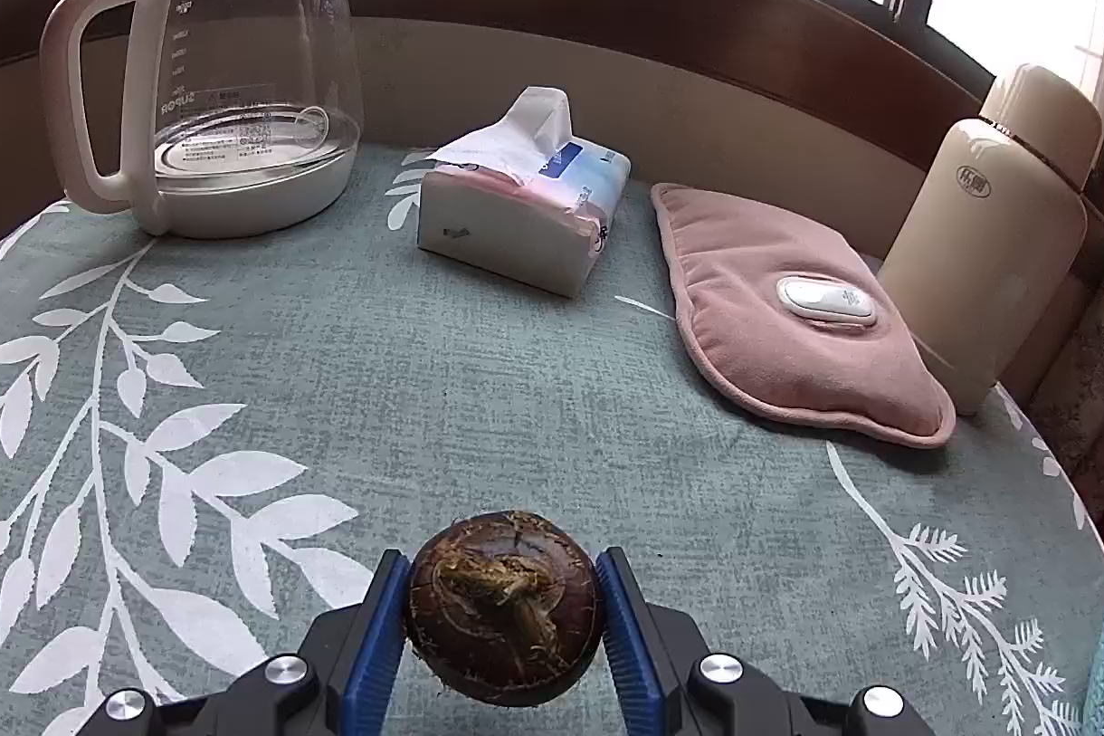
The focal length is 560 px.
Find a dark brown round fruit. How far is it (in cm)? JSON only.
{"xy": [507, 607], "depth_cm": 10.1}
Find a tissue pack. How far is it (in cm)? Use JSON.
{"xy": [523, 209], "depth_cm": 25.5}
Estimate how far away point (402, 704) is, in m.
0.13
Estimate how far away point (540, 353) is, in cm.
23.2
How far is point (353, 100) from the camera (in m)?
0.29
